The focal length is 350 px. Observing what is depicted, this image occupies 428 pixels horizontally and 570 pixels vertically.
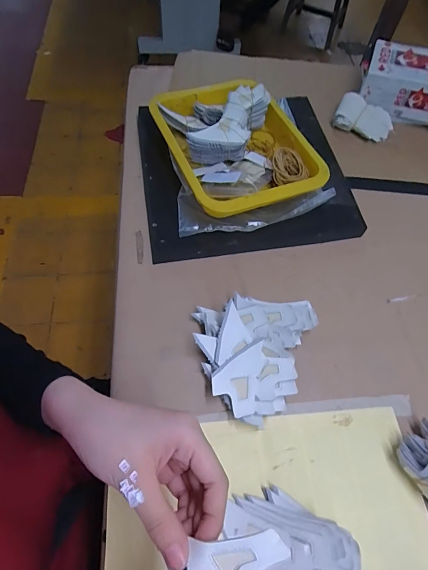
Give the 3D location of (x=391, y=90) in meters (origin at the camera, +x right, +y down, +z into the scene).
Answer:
(0.296, -0.325, 0.577)

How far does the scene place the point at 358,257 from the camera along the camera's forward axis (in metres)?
0.488

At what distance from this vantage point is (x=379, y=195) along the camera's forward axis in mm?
548

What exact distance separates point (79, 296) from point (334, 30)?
181.3cm

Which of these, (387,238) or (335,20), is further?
(335,20)

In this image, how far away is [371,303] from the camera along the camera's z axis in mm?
461

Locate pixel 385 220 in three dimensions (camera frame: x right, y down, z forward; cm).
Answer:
(26.1, -9.8, 52.6)

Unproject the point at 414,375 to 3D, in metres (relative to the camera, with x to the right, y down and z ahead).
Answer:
(0.239, 0.108, 0.413)

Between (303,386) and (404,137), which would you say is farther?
(404,137)

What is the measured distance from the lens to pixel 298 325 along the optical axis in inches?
15.89

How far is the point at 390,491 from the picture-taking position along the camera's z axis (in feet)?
1.145

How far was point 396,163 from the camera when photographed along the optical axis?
572 mm

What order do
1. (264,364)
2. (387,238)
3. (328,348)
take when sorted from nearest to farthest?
(264,364), (328,348), (387,238)

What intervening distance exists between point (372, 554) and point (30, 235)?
1.333 meters

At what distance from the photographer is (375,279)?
1.563 feet

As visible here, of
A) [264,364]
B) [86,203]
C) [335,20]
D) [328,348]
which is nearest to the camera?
[264,364]

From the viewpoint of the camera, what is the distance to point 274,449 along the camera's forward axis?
0.367m

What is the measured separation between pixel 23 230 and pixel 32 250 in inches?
4.21

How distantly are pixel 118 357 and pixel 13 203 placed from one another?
1.172 metres

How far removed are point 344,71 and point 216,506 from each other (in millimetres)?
767

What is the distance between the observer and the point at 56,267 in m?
1.235

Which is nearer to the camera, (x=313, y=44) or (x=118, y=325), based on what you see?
(x=118, y=325)

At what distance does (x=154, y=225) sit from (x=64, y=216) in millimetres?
1006
